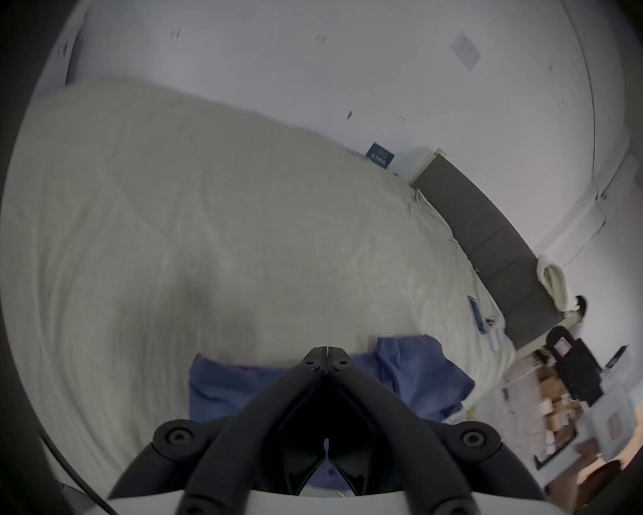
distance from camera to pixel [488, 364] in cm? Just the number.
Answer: 48.7
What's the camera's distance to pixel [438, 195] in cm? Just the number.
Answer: 105.5
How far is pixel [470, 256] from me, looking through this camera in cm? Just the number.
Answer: 83.6
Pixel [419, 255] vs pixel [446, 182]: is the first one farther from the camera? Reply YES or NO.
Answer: NO.
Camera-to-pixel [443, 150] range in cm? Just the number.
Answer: 117.9
